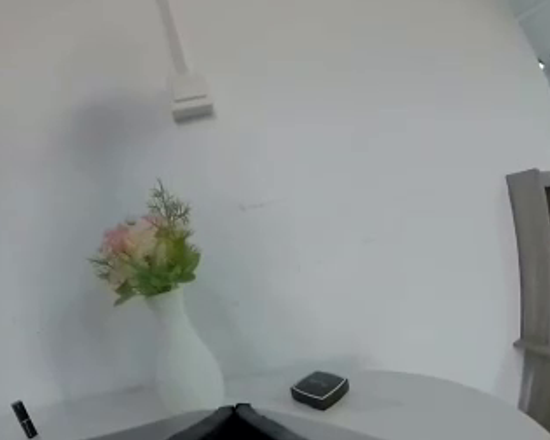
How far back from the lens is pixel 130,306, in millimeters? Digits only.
455
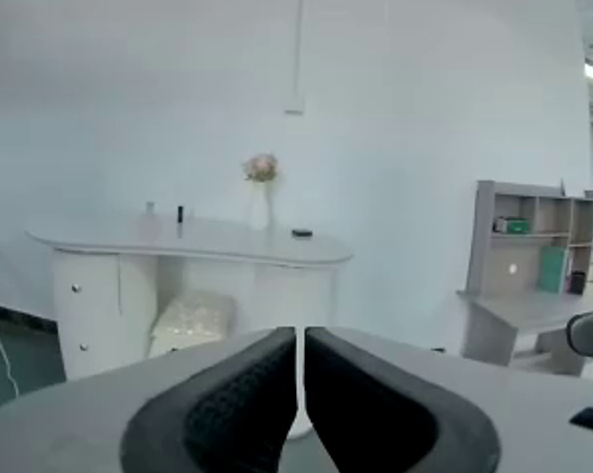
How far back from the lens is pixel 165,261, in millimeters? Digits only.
1384
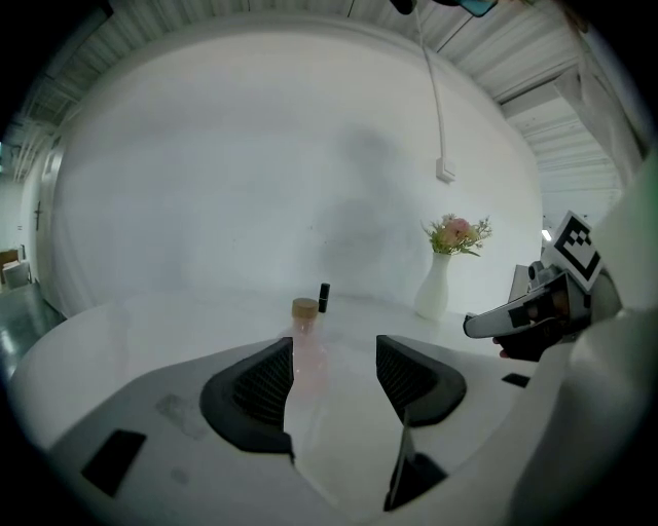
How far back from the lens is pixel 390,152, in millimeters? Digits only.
486
